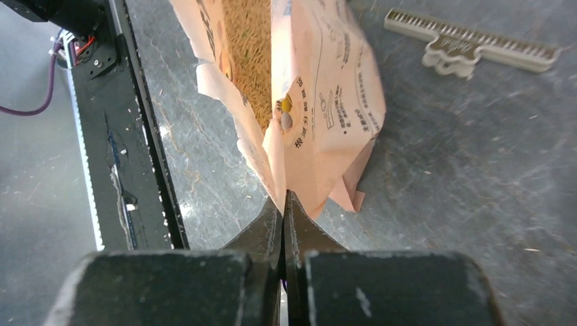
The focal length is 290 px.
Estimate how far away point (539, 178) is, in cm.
24.0
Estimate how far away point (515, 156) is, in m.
0.248
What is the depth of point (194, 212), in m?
0.361
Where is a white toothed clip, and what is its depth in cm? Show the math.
Position in the image: (459, 43)
Endpoints: (462, 76), (473, 29)
Span in the image = √((473 - 462)² + (76 - 29)²) = 48 px
Actual span ≈ 4.5 cm
Distance from the camera = focal length × actual span / span in the image = 290 × 4.5 / 48 = 27.2 cm
